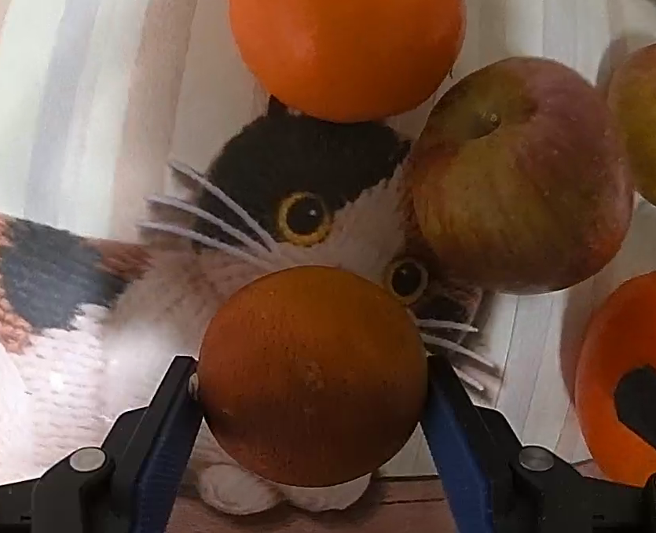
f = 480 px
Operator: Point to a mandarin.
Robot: (344, 8)
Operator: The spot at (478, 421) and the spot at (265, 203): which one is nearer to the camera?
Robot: the spot at (478, 421)
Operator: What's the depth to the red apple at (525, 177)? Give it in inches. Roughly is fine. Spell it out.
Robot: four inches
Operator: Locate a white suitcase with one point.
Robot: not in the image
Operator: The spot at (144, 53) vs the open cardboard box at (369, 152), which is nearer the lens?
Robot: not found
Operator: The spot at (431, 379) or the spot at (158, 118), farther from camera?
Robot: the spot at (158, 118)
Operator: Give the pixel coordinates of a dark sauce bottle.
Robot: dark sauce bottle not visible
